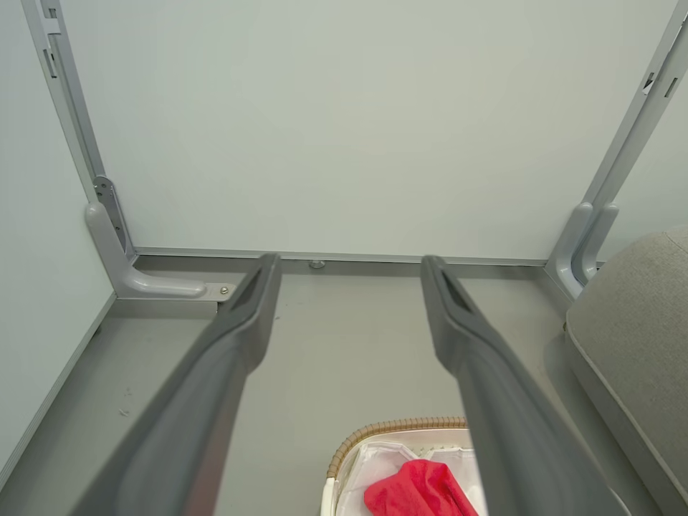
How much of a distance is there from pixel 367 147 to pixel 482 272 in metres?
0.471

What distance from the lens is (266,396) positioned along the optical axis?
1.907 ft

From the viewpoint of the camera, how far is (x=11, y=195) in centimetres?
37.3

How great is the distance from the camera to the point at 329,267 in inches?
33.72

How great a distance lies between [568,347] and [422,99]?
1.644ft

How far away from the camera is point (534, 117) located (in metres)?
0.622

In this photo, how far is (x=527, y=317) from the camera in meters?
0.781

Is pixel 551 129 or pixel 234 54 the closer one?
pixel 234 54

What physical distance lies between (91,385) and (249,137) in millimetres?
492

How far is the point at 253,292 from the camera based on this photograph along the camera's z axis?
8.8 centimetres

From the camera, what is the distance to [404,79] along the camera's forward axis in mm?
565

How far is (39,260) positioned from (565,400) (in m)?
0.846

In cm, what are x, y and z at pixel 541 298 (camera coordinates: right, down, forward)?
(47.3, 9.6, 83.4)

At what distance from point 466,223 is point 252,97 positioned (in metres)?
0.494

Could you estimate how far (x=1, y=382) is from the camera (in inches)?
14.82

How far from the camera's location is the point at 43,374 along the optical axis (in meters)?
0.444

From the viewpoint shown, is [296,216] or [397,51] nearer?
[397,51]

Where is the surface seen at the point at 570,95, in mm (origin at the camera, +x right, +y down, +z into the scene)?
(405, -290, 603)

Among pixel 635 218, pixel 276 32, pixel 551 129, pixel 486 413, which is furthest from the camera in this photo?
pixel 635 218

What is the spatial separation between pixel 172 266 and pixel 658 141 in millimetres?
1061

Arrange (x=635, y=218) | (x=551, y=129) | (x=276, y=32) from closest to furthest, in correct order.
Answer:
(x=276, y=32)
(x=551, y=129)
(x=635, y=218)

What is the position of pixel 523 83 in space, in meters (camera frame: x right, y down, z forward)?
(0.309, -0.300, 0.583)

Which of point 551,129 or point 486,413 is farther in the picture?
point 551,129
